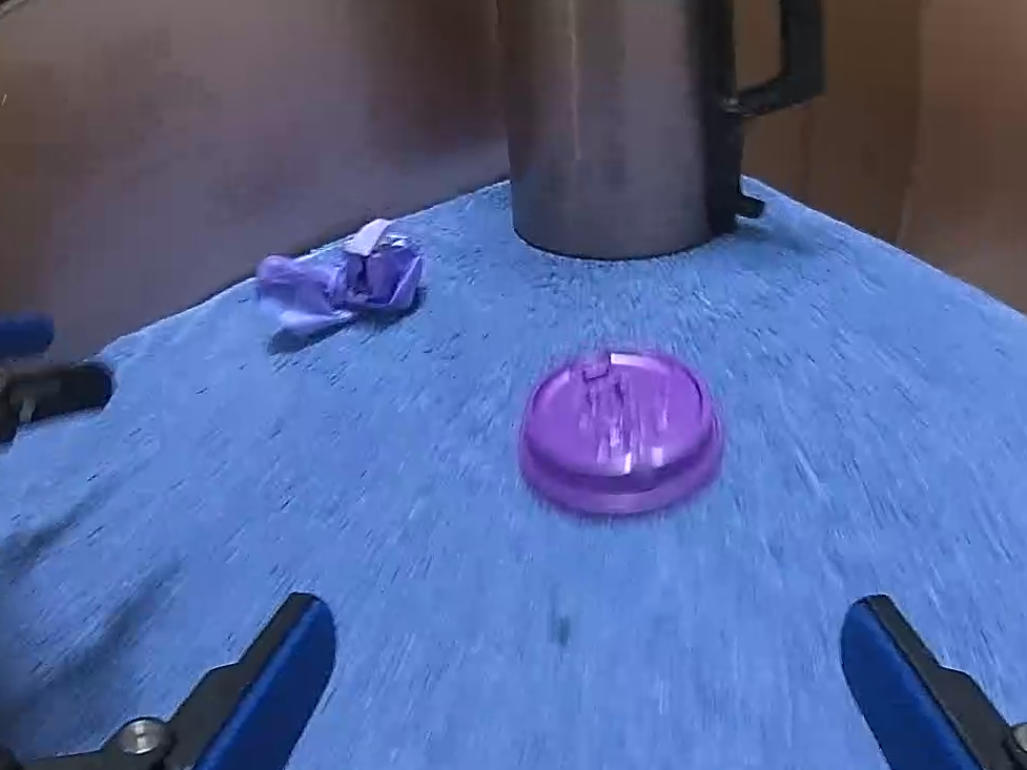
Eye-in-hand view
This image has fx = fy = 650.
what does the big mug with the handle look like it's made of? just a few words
stainless steel, or similar metal

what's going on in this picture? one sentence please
a robot gripper is reaching over a fuzzy blue surface that has a purple lid, a crumpled purple wrapper and a silver mug with a black handle on it.

The blue towel seen at (942, 421) or the crumpled purple wrapper seen at (350, 278), which one's closer?
the blue towel

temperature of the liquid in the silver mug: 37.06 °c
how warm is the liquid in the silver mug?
the liquid in the silver mug is at 37.06 °c.

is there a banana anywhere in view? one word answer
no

